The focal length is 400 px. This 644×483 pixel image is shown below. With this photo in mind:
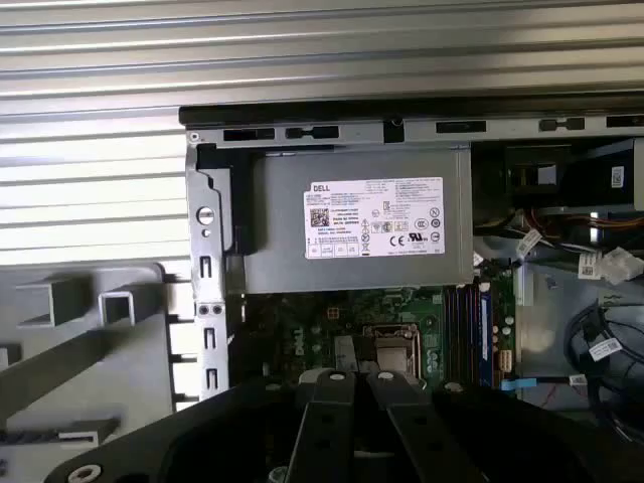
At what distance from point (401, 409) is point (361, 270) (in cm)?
12.9

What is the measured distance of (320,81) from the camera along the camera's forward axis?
1.193 feet

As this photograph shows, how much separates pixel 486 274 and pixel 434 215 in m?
0.18

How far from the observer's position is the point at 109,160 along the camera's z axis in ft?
1.22

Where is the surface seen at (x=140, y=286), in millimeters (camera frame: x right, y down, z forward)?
(-167, 37, 362)

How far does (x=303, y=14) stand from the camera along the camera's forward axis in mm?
359

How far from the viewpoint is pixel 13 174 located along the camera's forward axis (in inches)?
14.72

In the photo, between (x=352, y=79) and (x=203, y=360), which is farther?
(x=352, y=79)

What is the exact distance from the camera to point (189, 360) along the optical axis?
0.39 meters

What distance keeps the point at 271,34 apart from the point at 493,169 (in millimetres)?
241

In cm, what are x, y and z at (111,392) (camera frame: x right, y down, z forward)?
(-20.4, 14.2, 38.0)

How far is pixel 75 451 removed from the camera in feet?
1.25

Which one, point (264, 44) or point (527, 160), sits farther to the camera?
point (264, 44)

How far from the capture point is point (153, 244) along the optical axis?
0.38 m

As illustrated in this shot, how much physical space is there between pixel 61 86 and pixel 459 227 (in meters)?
0.38

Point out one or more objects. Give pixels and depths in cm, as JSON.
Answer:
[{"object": "green motherboard", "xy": [301, 331], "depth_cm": 37.2}]

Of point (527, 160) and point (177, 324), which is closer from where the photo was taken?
point (527, 160)

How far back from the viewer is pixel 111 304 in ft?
1.13
